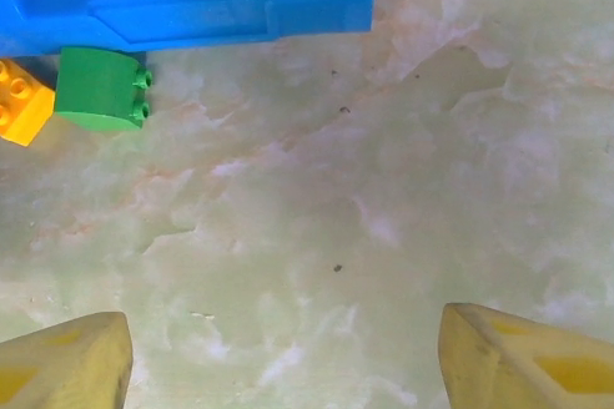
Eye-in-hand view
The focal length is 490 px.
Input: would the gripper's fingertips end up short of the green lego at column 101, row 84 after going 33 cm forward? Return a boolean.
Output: False
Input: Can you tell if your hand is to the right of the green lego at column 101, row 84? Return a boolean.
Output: True
